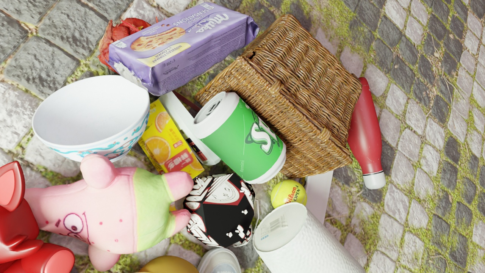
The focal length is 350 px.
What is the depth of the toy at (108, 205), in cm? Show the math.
Edge pixels: (24, 198), (192, 182)
True span ≈ 21.9 cm
Span in the image = √((192 − 24)² + (198 − 182)²) = 169 px
Distance = focal length × true span ÷ span in the image = 350 × 21.9 ÷ 169 = 45.4 cm
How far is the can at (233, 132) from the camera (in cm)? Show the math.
Edge pixels: (205, 104), (276, 175)
True span ≈ 15.5 cm
Span in the image = √((276 − 205)² + (175 − 104)²) = 100 px
Distance = focal length × true span ÷ span in the image = 350 × 15.5 ÷ 100 = 54.2 cm
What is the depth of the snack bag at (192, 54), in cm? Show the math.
Edge pixels: (119, 74), (250, 16)
True span ≈ 20.1 cm
Span in the image = √((250 − 119)² + (74 − 16)²) = 143 px
Distance = focal length × true span ÷ span in the image = 350 × 20.1 ÷ 143 = 49.2 cm
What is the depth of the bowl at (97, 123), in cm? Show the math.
Edge pixels: (32, 118), (148, 118)
True span ≈ 15.6 cm
Span in the image = 148 − 32 = 116 px
Distance = focal length × true span ÷ span in the image = 350 × 15.6 ÷ 116 = 47.1 cm
